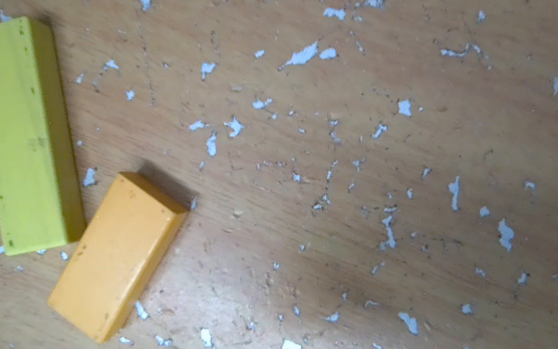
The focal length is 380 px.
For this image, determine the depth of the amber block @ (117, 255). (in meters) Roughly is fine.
0.15
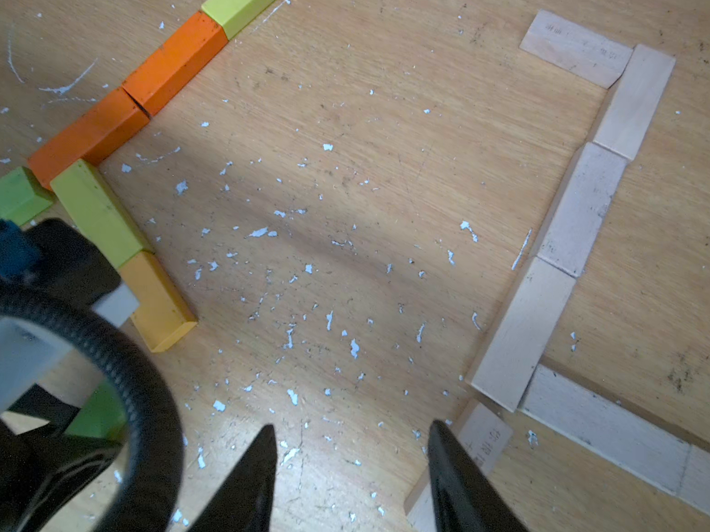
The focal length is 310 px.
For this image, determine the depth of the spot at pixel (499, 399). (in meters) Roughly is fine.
0.19
